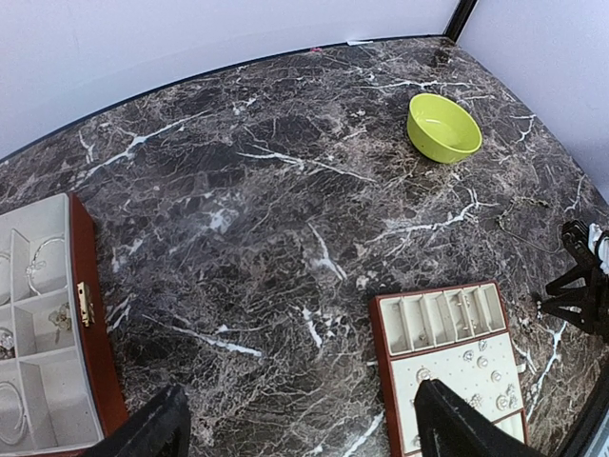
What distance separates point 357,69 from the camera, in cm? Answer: Point 357,69 sits about 50.8 cm away.
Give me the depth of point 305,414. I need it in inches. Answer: Roughly 10.1 in from the viewpoint.
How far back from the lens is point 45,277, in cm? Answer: The camera is 26.6 cm from point 45,277.
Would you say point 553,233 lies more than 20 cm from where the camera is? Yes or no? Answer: yes
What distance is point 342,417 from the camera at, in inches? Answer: Maybe 10.1 in.
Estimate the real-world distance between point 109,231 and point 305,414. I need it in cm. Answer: 26.6 cm
